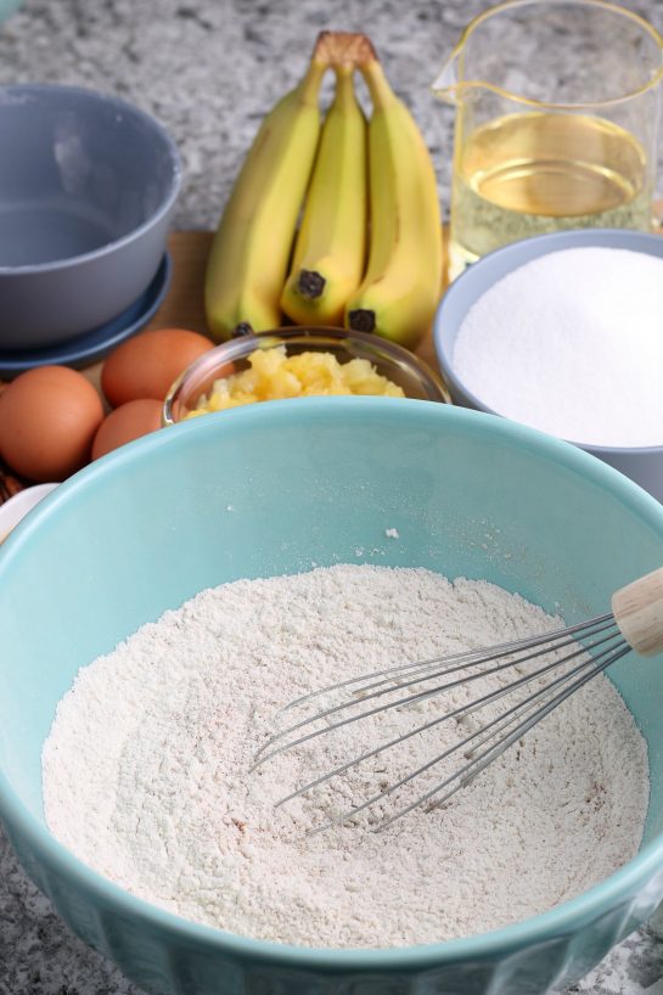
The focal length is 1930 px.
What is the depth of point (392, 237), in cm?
100.7
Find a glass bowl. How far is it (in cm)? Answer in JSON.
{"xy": [297, 344], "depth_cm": 95.5}
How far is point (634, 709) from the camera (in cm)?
77.6
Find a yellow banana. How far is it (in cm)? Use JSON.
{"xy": [399, 224], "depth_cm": 101.2}
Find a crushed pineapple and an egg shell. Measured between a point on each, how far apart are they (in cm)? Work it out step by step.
Crushed pineapple: pixel (295, 380), depth ≈ 91.4 cm
Egg shell: pixel (150, 364), depth ≈ 96.2 cm
Gap across the image ≈ 7.4 cm
Depth gap = 96.2 − 91.4 = 4.8 cm
Straight-line distance = √(gap across the image² + depth gap²) = √(7.4² + 4.8²) = 8.8 cm
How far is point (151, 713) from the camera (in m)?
0.78
